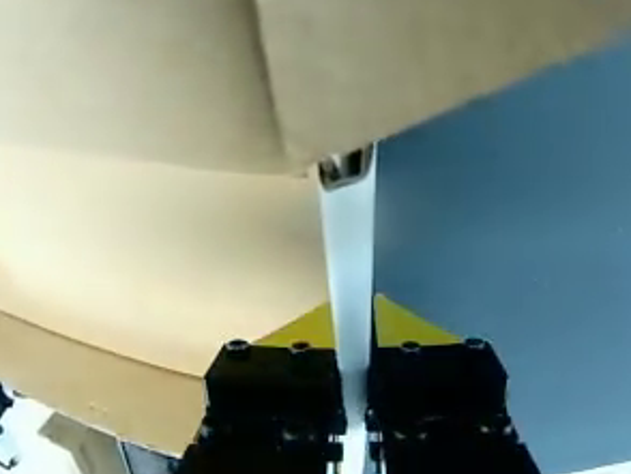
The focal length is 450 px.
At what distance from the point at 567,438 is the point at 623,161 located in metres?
0.186

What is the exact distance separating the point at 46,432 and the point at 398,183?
1285mm

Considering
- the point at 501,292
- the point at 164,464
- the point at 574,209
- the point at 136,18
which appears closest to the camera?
the point at 136,18

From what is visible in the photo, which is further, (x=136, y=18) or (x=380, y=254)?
(x=380, y=254)

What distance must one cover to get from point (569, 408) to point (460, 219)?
0.494 feet

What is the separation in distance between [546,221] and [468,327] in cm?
6.6

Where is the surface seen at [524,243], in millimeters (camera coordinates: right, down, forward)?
(97, 6, 196)

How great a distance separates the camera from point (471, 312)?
0.215 meters

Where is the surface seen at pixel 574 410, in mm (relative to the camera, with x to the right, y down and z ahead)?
(152, 116, 232)

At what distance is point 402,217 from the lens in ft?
0.663

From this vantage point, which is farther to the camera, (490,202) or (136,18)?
(490,202)

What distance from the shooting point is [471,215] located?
0.642 ft

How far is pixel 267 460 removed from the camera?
0.056 meters

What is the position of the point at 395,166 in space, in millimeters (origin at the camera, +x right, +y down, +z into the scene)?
(35, -31, 193)

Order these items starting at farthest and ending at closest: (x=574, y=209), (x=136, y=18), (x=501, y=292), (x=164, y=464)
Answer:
(x=164, y=464) → (x=501, y=292) → (x=574, y=209) → (x=136, y=18)

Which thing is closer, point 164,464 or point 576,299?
point 576,299

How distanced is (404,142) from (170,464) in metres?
1.115

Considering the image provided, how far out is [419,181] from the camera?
19.4cm

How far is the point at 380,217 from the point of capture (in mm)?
204

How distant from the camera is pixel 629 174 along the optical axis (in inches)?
6.80

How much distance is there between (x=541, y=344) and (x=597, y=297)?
3.9 centimetres

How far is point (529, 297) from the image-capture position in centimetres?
20.7

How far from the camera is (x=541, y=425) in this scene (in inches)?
9.47
